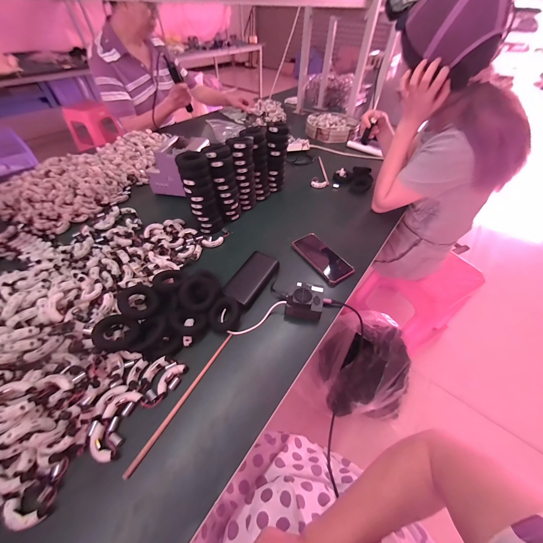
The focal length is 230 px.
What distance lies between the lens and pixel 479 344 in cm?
189.8

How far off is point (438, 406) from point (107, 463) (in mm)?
1391

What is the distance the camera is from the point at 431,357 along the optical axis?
1236mm

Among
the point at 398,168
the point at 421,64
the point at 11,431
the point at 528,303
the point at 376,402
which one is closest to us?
the point at 11,431

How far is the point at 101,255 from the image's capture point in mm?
551

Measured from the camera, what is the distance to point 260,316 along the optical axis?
51.0 cm

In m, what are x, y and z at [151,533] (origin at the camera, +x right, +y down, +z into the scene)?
(-0.156, 0.343, 0.301)

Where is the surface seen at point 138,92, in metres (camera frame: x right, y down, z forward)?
(-0.647, -0.875, 1.122)

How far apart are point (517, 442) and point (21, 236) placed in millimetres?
2000

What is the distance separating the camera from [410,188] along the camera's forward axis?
0.639 metres

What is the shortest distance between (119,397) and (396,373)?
3.153 ft

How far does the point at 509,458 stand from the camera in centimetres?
99.2

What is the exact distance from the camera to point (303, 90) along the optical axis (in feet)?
4.213

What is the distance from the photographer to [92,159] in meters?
0.833

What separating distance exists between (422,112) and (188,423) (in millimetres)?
811

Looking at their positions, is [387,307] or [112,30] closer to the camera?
[112,30]

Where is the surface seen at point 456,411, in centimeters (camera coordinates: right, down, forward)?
(90.3, 68.4, 112.2)

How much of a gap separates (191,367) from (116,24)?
1.443 m

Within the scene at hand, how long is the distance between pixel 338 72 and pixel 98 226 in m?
1.459

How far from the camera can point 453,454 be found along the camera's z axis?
107.2cm

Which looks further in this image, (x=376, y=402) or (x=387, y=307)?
(x=387, y=307)

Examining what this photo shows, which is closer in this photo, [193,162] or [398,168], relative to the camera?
[193,162]

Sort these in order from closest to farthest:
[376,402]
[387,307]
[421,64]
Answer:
1. [421,64]
2. [376,402]
3. [387,307]
